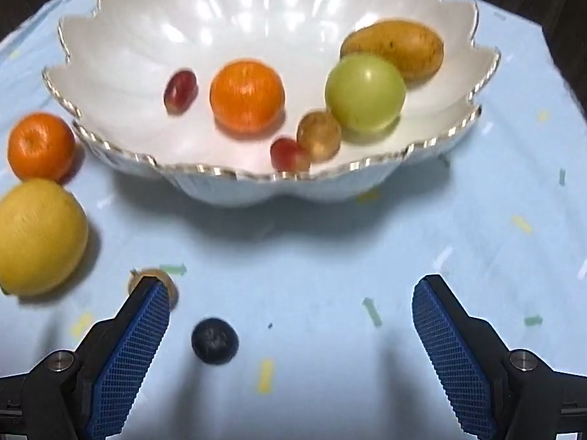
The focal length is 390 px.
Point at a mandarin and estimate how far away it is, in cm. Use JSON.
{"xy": [248, 93], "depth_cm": 22.1}
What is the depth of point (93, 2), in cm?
36.4
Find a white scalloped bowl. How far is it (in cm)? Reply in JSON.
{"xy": [132, 35], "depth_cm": 27.6}
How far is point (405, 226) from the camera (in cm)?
20.9
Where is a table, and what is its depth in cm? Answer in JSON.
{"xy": [566, 204], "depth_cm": 21.2}
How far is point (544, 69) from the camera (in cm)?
29.5
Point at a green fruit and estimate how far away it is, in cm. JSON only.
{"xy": [365, 92], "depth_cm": 21.4}
